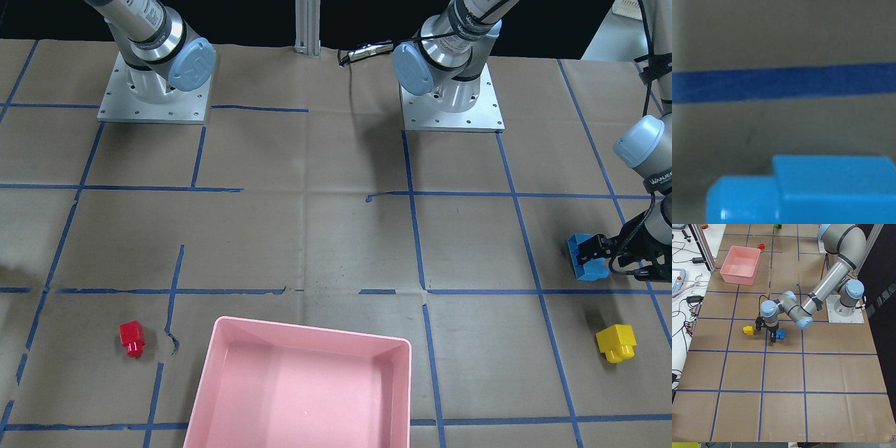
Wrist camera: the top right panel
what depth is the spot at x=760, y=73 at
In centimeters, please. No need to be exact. 15 centimeters
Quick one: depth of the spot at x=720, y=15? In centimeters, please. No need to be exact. 15 centimeters
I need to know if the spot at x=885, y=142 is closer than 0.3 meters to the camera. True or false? True
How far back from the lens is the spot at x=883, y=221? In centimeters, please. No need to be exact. 13 centimeters
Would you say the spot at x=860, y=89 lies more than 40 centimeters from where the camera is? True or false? False
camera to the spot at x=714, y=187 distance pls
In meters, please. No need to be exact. 0.14 meters
